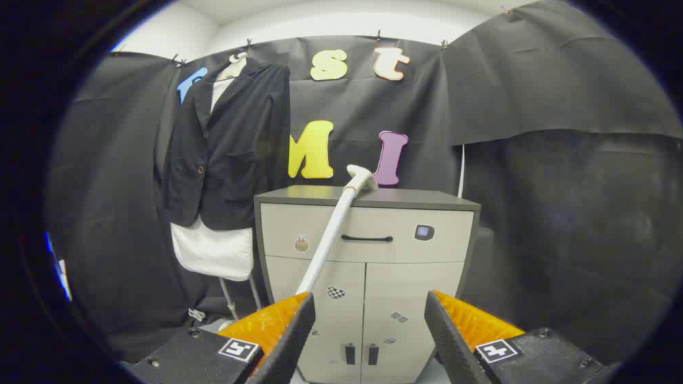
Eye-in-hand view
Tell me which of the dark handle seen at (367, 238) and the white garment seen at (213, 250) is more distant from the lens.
The white garment is further away.
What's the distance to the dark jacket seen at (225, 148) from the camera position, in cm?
Around 57.3 cm.
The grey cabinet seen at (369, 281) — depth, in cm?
Estimated at 51.5 cm.
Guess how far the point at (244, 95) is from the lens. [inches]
It's 23.1 in away.
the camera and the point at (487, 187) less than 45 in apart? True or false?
True.
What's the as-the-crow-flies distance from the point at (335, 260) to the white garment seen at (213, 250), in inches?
About 16.1 in, straight-line.
